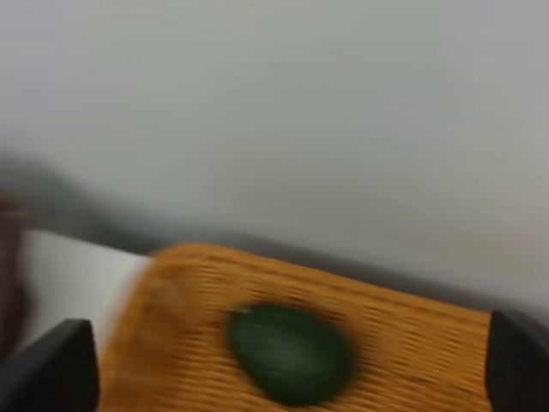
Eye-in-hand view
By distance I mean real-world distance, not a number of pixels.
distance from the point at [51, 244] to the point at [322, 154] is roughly 23.2 centimetres
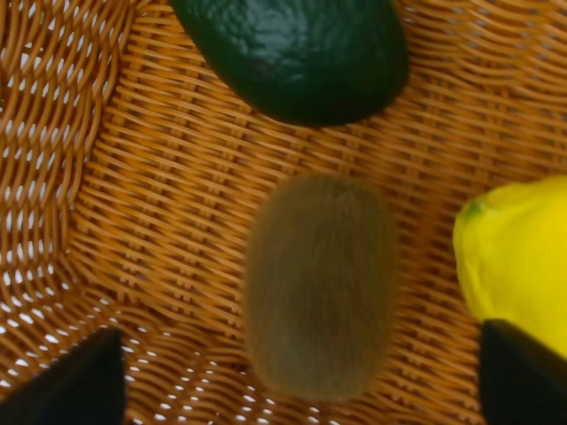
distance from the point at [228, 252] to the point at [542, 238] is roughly 12.4 centimetres
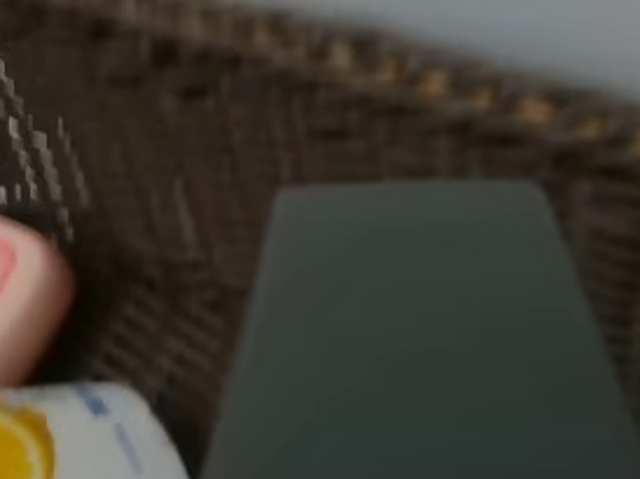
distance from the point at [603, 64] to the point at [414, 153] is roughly 5.7 centimetres
